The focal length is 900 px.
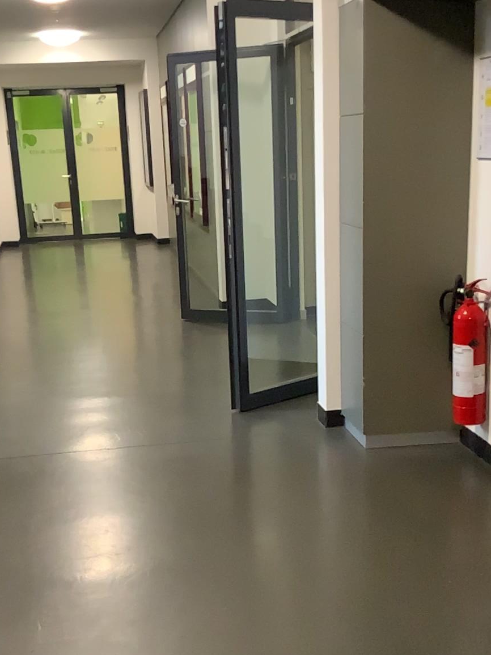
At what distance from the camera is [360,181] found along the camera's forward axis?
13.8 ft

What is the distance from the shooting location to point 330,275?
4541mm

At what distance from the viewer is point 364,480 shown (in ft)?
13.5

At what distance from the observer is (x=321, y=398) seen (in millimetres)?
4911

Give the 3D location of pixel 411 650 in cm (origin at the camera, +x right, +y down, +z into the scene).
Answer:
(50, 97, 269)

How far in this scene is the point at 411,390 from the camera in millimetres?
4422

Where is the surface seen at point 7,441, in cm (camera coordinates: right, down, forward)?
(-126, 60, 471)

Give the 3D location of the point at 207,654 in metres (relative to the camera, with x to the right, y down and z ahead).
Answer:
(-0.12, 0.99, 2.69)

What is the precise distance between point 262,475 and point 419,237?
133 centimetres

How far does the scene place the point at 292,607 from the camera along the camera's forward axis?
2958 millimetres

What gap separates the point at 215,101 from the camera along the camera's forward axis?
489 cm

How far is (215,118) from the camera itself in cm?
490

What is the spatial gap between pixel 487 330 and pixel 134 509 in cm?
178

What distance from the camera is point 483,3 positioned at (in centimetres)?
395
